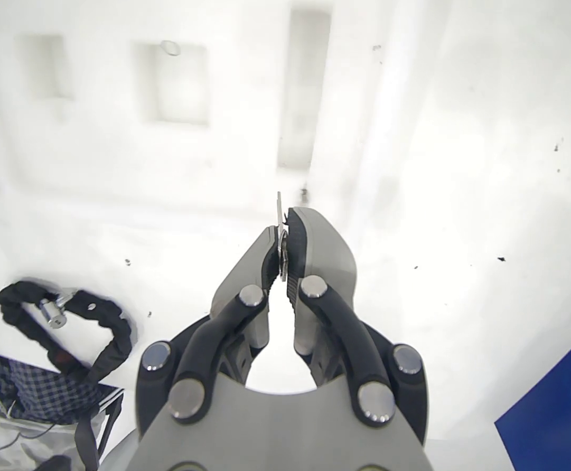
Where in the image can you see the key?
(279, 209)

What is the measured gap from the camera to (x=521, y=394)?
33.7cm

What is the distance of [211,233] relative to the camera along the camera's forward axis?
0.25 metres

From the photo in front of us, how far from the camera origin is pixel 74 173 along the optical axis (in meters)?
0.20

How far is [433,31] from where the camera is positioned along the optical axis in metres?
0.15

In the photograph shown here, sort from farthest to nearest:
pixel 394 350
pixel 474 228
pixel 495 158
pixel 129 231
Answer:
pixel 129 231
pixel 474 228
pixel 495 158
pixel 394 350

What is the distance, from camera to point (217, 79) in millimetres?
158

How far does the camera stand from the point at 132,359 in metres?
0.39

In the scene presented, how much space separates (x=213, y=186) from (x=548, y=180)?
278mm

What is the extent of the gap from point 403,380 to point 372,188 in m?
0.14

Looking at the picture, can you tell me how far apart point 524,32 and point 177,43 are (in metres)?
0.23

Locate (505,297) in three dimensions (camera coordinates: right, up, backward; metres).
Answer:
(0.235, -0.067, -0.254)

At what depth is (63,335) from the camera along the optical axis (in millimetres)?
376

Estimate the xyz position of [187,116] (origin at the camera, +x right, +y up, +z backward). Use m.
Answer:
(-0.070, 0.083, -0.172)

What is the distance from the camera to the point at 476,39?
148 millimetres

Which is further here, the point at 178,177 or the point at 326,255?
the point at 178,177

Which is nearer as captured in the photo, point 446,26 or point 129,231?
point 446,26

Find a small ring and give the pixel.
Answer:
[170,48]

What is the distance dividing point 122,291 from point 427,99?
37.4 centimetres
